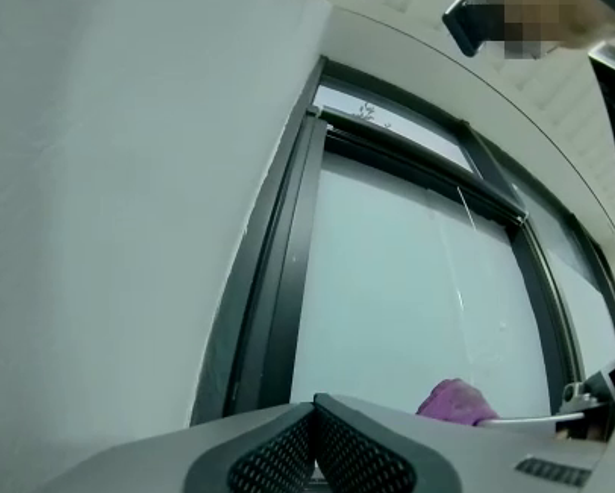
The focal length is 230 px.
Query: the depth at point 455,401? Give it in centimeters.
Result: 17.9
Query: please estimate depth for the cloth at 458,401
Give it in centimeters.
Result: 17.8
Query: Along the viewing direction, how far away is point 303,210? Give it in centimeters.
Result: 38.9
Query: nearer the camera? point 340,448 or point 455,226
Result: point 340,448
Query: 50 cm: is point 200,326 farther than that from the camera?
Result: no
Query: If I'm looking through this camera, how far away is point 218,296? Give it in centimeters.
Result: 25.1
